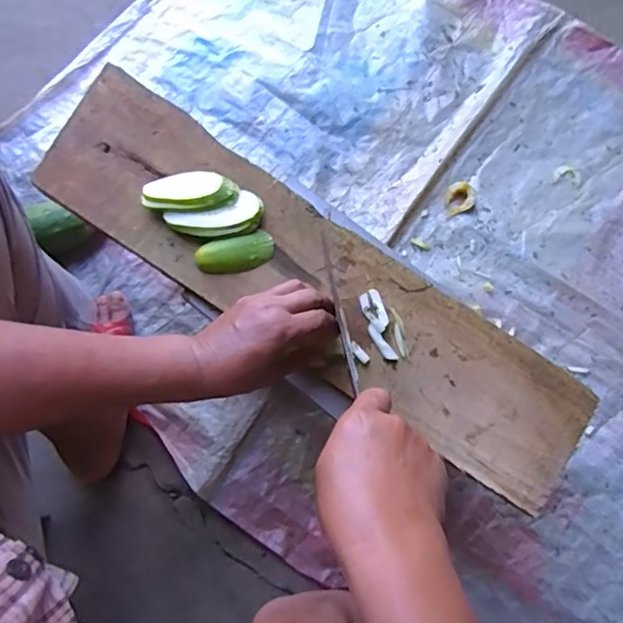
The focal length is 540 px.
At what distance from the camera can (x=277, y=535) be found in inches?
26.76

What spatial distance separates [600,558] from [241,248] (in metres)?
0.59

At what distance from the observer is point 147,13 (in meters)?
0.88

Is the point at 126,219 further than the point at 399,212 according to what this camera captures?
No

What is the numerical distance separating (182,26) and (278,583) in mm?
837

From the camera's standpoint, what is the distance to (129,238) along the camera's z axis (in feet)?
1.86

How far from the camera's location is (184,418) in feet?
2.32

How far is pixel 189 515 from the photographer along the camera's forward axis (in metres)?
0.70

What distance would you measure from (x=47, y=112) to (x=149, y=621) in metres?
0.73

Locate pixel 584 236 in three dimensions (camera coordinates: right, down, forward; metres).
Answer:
(0.396, -0.108, 0.792)

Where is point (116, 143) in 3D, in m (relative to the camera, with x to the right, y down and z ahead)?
(-0.213, -0.184, 0.595)

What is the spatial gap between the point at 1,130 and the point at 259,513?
0.67 metres

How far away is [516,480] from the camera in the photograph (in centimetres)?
50.7

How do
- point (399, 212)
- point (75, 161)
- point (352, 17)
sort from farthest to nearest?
point (352, 17) > point (399, 212) > point (75, 161)

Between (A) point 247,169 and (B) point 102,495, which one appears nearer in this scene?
(A) point 247,169

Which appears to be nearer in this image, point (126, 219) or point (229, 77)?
point (126, 219)

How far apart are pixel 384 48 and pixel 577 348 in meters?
0.55

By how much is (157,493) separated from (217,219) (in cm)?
37.7

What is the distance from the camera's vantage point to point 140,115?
0.60m

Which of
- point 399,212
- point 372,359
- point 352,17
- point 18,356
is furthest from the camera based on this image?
point 352,17

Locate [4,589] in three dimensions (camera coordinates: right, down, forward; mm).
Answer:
(-144, 131, 256)

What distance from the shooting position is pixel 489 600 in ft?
2.17

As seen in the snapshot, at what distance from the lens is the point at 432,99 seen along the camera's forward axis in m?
0.85
